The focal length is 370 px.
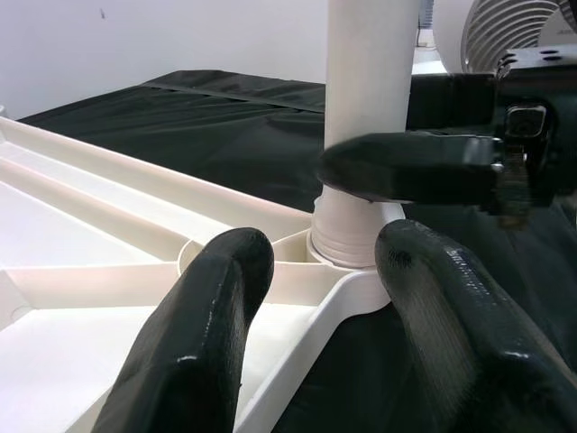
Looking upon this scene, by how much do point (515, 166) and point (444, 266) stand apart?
0.068m

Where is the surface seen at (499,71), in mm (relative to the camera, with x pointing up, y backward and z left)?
(56, -142, -81)

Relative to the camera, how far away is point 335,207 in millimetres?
157

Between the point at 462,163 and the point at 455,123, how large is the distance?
7.4cm

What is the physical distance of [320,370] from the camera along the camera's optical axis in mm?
149

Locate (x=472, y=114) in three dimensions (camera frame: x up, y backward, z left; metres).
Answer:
(0.047, -0.171, -0.084)

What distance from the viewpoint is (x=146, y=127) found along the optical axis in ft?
1.280

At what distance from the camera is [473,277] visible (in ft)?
0.215

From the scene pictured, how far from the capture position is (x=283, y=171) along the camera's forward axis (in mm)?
286

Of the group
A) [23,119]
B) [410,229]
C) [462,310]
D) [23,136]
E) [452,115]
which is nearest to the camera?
[462,310]

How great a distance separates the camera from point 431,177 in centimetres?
11.5

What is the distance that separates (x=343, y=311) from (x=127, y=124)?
346 millimetres

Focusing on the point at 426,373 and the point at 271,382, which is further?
the point at 271,382

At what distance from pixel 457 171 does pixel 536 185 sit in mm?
36

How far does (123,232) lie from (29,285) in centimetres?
6.0

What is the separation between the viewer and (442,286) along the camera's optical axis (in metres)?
0.066

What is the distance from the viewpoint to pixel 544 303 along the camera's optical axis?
0.574 ft

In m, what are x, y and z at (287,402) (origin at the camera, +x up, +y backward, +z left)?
(-0.069, -0.135, 0.002)

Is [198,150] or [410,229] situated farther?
[198,150]

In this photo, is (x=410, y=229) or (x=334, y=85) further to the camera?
(x=334, y=85)

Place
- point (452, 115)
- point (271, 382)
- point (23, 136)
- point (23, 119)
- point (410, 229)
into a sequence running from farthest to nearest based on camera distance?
point (23, 119)
point (23, 136)
point (452, 115)
point (271, 382)
point (410, 229)

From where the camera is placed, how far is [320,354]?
0.504ft

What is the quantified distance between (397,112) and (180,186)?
0.153 meters
